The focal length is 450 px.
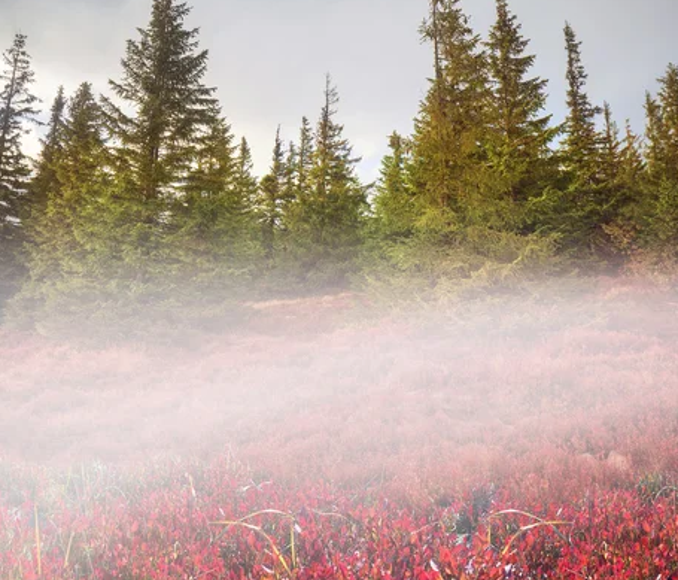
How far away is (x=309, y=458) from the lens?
650 cm

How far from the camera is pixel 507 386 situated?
955 cm

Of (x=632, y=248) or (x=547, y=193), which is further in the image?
(x=632, y=248)

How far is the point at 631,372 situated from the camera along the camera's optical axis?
9798 mm

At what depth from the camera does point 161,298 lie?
704 inches

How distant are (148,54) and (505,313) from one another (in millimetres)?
18319

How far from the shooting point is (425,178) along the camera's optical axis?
17.9 meters

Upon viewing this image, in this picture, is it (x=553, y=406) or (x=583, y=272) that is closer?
(x=553, y=406)

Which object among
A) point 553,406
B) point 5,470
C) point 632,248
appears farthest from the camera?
point 632,248

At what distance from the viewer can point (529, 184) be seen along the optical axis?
670 inches

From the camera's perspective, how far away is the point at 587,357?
36.1 feet

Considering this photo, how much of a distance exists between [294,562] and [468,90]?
19.4m

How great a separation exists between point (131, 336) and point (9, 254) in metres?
16.3

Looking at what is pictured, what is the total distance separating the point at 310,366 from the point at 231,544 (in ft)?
32.4

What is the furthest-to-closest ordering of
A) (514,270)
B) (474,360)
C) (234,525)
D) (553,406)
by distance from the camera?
1. (514,270)
2. (474,360)
3. (553,406)
4. (234,525)

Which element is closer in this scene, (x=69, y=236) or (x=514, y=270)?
(x=514, y=270)

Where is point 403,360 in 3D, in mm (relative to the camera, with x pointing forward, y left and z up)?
(12416, -1774, -1933)

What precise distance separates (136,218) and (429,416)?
14.5 m

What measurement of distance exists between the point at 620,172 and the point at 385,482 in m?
31.8

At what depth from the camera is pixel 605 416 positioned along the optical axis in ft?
23.8

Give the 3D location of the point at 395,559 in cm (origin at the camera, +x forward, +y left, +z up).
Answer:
(288, -37, -174)

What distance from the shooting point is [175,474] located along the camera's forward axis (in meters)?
5.66

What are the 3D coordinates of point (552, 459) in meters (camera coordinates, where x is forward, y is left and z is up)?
(5.47, -2.62, -2.09)
